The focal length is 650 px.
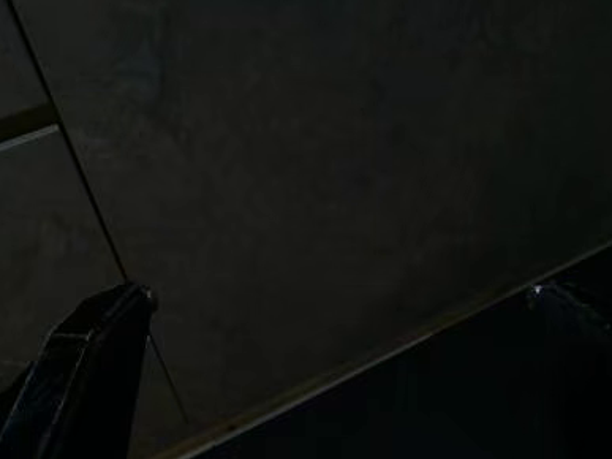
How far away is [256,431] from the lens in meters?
0.859

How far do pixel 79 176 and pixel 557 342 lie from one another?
1.325 feet

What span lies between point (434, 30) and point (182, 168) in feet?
0.743

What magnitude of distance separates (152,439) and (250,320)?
0.219 meters

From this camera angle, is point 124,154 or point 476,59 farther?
point 476,59

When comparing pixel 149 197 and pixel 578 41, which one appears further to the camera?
pixel 578 41

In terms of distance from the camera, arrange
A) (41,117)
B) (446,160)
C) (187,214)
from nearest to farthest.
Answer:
(41,117), (187,214), (446,160)

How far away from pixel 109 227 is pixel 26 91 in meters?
0.137

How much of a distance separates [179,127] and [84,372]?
39.5 cm

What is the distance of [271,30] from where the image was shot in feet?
1.446

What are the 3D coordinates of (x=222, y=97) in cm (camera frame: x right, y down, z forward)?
(-5.9, -9.4, 45.9)

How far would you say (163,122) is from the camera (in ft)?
1.475

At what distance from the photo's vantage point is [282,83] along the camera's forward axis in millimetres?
477

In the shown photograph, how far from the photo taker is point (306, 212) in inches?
23.58

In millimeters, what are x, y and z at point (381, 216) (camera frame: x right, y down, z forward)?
(78, -15, 664)

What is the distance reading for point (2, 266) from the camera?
0.468 meters

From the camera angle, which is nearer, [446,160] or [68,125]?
[68,125]

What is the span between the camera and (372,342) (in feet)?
2.845

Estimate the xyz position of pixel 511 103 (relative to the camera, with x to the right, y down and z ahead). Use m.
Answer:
(0.202, -0.124, 0.637)

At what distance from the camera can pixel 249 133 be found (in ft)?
1.628

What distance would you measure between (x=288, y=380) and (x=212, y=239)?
33.1cm

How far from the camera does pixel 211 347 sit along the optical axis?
2.250ft

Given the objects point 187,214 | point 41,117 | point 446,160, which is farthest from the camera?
point 446,160
